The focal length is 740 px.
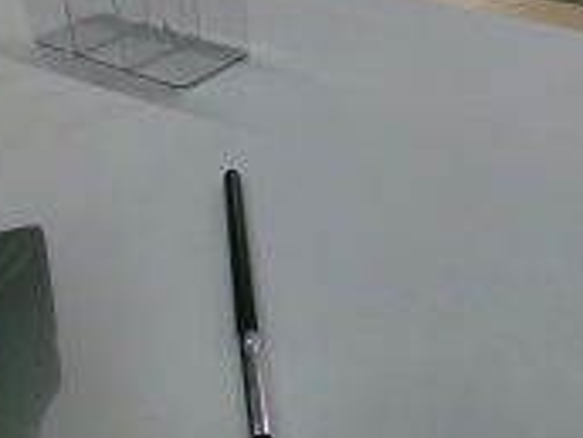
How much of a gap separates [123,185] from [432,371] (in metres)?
0.163

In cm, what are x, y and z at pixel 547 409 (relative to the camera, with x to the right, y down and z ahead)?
(7.5, 5.5, 21.2)

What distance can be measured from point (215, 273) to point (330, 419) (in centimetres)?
8.0

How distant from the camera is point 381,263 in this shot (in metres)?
0.271

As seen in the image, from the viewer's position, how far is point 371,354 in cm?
23.4

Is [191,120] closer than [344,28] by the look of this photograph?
Yes

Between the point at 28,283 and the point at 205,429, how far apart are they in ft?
0.460

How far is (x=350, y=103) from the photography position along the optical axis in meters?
0.374

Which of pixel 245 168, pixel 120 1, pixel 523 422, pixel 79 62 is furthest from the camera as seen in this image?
pixel 79 62

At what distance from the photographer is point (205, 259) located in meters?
0.279

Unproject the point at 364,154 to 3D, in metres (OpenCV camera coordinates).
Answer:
(0.034, -0.030, 0.335)

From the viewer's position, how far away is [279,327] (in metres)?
0.247

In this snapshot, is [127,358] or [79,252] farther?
[79,252]

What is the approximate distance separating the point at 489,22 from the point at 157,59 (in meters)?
0.210

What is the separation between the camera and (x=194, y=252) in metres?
0.283

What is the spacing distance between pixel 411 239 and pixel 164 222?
0.323 ft

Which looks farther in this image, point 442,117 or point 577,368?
point 442,117

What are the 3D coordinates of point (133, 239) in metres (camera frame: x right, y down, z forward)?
(-0.061, 0.008, 0.291)

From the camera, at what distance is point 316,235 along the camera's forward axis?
0.286m

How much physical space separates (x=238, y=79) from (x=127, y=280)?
0.552 ft

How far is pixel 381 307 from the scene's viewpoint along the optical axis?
0.252m

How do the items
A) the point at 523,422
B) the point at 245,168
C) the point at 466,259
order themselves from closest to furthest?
the point at 523,422 → the point at 466,259 → the point at 245,168

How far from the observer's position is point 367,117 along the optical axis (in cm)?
36.2
